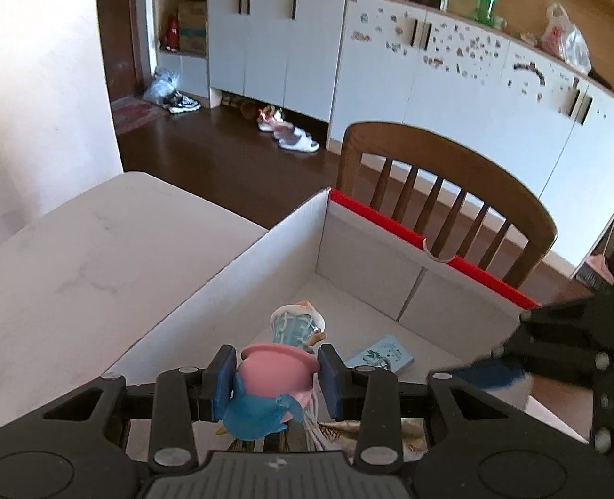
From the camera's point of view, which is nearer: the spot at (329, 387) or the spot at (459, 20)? spot at (329, 387)
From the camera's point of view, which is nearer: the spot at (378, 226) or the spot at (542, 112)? spot at (378, 226)
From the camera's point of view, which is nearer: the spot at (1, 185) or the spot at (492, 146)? spot at (1, 185)
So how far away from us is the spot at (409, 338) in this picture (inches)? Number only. 12.4
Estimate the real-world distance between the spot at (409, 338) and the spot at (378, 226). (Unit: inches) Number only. 4.5
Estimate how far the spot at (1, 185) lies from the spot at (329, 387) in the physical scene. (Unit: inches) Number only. 44.0
